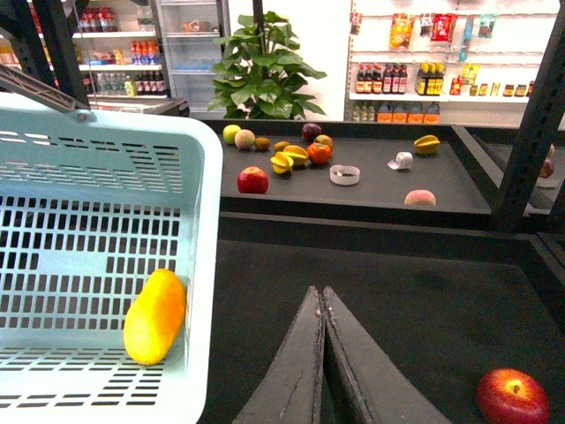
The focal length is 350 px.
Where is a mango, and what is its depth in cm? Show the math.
Location: (155, 316)
Opposite edges: (131, 357), (180, 279)
Span in pixels = sqrt((180 - 131)^2 + (357 - 279)^2) = 92 px
True span: about 10.6 cm
Depth = focal length * true span / span in pixels = 350 * 10.6 / 92 = 40.3 cm
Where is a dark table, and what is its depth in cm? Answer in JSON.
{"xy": [424, 291], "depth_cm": 70.7}
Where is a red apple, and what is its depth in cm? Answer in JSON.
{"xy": [513, 396], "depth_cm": 45.3}
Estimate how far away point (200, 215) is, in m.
0.324
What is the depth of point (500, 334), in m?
0.614
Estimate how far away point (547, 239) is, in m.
0.733
